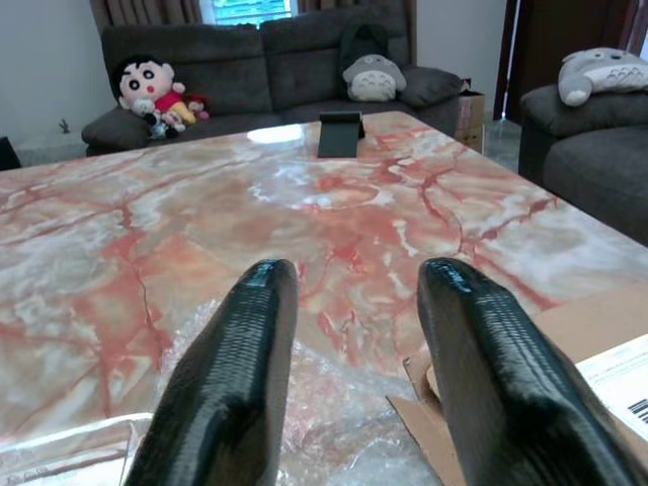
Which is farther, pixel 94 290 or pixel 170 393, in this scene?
pixel 94 290

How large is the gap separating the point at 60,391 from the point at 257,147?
0.56 m

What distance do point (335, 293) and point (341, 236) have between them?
0.10 m

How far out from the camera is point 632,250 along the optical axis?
0.40m

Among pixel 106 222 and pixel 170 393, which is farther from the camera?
pixel 106 222

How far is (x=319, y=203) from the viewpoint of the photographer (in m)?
0.54

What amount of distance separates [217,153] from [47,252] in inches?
13.87

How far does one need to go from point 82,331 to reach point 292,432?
22.7 centimetres

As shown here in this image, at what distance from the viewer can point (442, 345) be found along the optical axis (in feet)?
0.27

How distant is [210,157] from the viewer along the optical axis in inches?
29.95

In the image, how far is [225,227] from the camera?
0.51 metres

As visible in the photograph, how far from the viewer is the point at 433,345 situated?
9.0 centimetres

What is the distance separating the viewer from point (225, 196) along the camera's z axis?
592mm

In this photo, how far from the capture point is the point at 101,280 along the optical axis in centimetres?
43.4

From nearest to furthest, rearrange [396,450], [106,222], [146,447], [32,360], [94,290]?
[146,447], [396,450], [32,360], [94,290], [106,222]

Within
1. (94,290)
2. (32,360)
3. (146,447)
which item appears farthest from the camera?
(94,290)

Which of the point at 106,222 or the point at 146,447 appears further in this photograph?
the point at 106,222

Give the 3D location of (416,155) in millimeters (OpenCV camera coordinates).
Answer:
(146, -138, 666)

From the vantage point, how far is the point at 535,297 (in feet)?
1.15

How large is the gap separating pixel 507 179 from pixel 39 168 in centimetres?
85.4

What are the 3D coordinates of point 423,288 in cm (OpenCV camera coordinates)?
(2.3, 1.1, 9.9)

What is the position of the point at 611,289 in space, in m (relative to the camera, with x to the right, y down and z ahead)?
(0.241, 0.041, 0.346)

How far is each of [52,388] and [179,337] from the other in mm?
97
